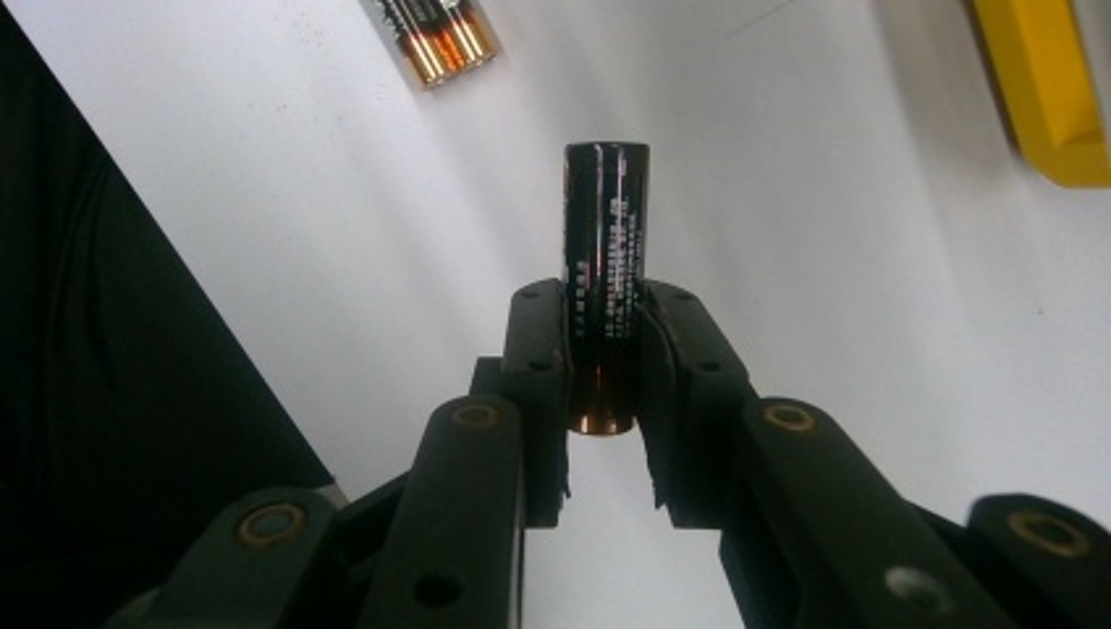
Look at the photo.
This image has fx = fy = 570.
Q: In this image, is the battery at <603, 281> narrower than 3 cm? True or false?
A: true
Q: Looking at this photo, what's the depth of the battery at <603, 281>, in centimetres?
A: around 10 cm
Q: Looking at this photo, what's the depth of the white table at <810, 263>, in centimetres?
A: around 22 cm
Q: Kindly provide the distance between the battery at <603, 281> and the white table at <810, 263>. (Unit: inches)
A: around 6 in
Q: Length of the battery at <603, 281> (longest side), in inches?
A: around 2 in
